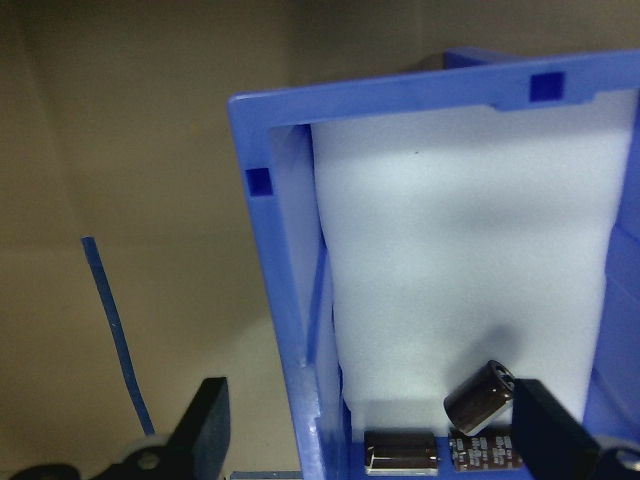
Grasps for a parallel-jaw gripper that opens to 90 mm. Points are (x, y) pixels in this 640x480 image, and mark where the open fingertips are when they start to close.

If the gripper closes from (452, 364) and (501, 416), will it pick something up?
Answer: Yes

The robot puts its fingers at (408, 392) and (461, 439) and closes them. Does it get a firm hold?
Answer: No

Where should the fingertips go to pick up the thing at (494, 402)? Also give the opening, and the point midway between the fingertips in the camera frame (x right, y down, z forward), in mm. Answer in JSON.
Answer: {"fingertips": [[419, 418], [537, 363]], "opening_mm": 89, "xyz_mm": [103, 103, 315]}

